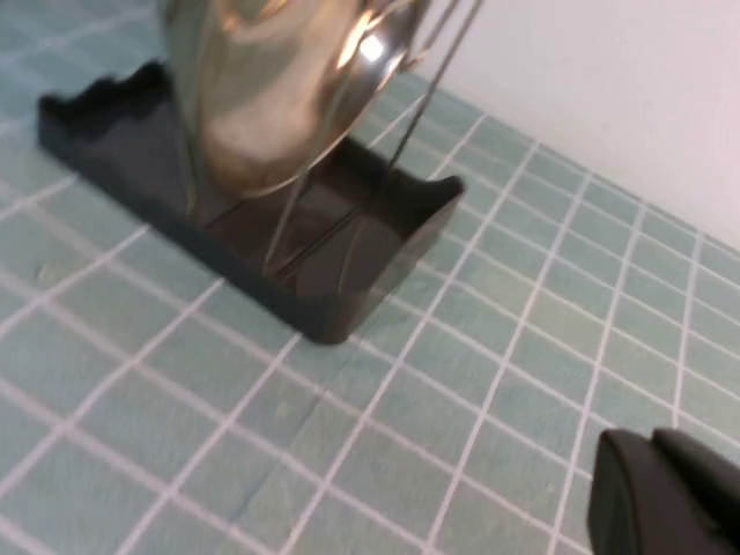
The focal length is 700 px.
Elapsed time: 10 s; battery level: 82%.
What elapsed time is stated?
10 s
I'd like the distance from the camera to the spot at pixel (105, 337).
308 millimeters.
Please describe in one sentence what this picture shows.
A shiny, curved metallic object rests in a black tray-like holder with thin metal wires, standing on a green tiled surface with pale grid lines.
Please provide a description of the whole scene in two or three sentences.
A black holder with raised edges and thin metal wires stands on a grey-green surface marked with pale grid lines, and a shiny metallic object is positioned in it. A plain, light-coloured wall is visible at the upper right. Part of a dark gripper appears in the lower right corner.
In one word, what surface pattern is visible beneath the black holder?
Grid
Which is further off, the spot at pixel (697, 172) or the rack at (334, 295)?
The spot at pixel (697, 172).
